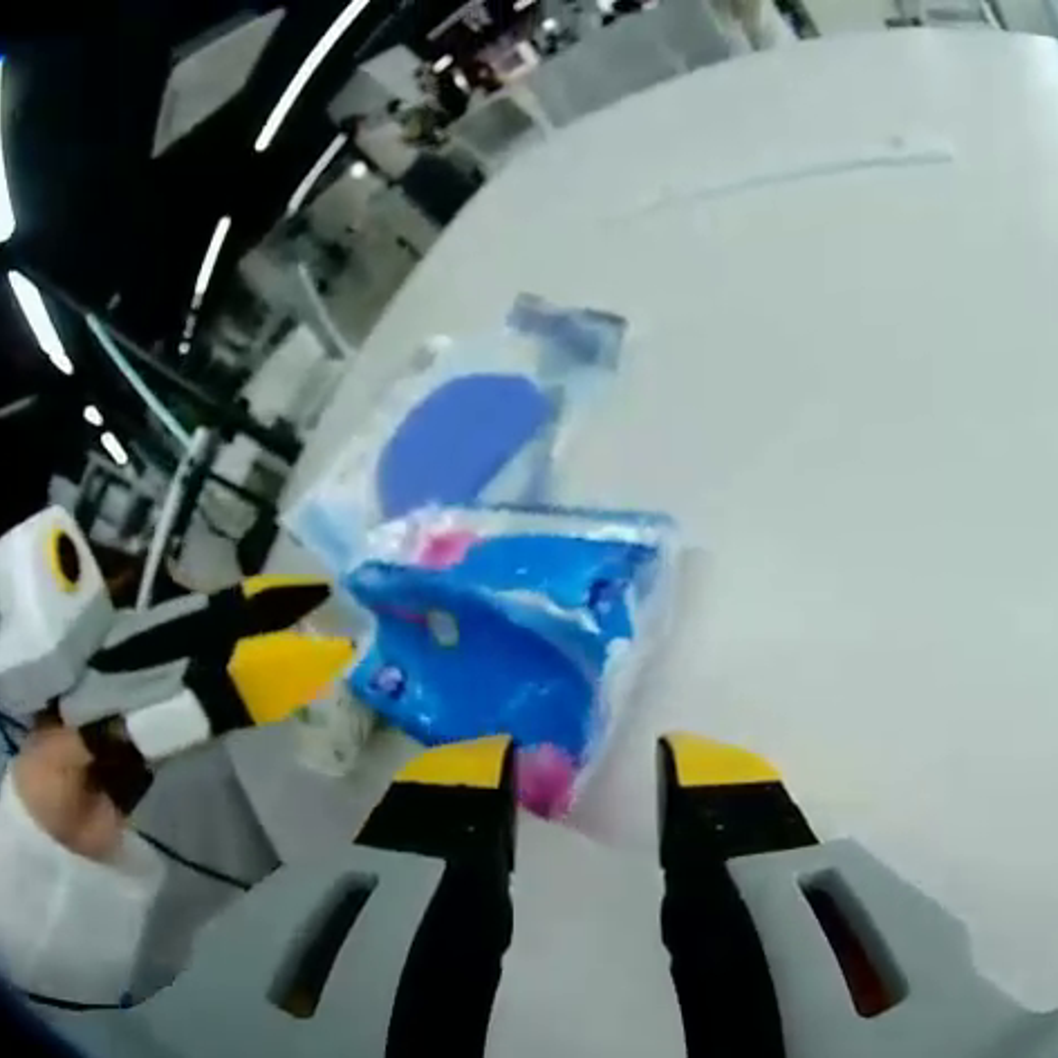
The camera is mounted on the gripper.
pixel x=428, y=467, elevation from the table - 1.4 in
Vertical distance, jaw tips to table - 1.3 in
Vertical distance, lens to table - 6.0 in
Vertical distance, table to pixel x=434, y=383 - 1.8 in
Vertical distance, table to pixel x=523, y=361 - 0.8 in
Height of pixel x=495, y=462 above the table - 0.6 in
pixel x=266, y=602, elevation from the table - 3.5 in
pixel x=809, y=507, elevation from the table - 0.0 in
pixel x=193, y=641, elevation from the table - 4.5 in
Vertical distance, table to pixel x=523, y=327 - 1.0 in
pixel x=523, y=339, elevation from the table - 0.9 in
